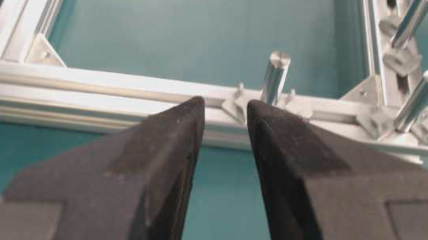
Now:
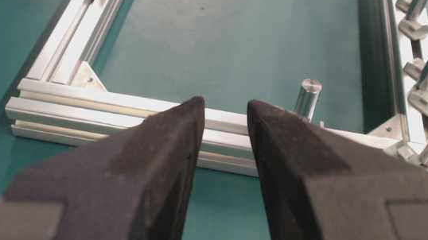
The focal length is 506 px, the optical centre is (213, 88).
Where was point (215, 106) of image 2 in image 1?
[184, 74]
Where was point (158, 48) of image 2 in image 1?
[121, 11]
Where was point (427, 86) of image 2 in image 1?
[402, 45]
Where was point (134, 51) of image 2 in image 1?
[95, 16]
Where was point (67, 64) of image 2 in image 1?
[21, 39]
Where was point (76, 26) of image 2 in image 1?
out of view
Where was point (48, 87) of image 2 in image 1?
[3, 66]
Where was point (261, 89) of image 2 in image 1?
[231, 52]
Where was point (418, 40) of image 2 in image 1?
out of view
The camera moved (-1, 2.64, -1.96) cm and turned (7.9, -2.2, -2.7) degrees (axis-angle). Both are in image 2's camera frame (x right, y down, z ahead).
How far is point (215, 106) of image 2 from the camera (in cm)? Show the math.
Same point in image 1: (184, 74)
Lens distortion: small
With the camera's turn undone = (184, 74) rotated by (-7.9, 2.2, 2.7) degrees = (202, 143)
Disparity in y = 143 - 106 = 37 px
Pixels from centre = 143 - 88 = 55 px
Depth = (focal length * move down - pixels from centre * move ahead) / disparity = (506 * 2.64 - 55 * (-1.96)) / 37 = (1335.84 - (-107.8)) / 37 = 1443.64 / 37 = 39.0 cm
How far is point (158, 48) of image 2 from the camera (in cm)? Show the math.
Same point in image 1: (121, 11)
Lens distortion: small
With the camera's turn undone = (121, 11) rotated by (-7.9, 2.2, 2.7) degrees = (144, 78)
Disparity in y = 78 - 48 = 30 px
Pixels from centre = 78 - 88 = -10 px
Depth = (focal length * move down - pixels from centre * move ahead) / disparity = (506 * 2.64 - (-10) * (-1.96)) / 30 = (1335.84 - 19.6) / 30 = 1316.24 / 30 = 43.9 cm
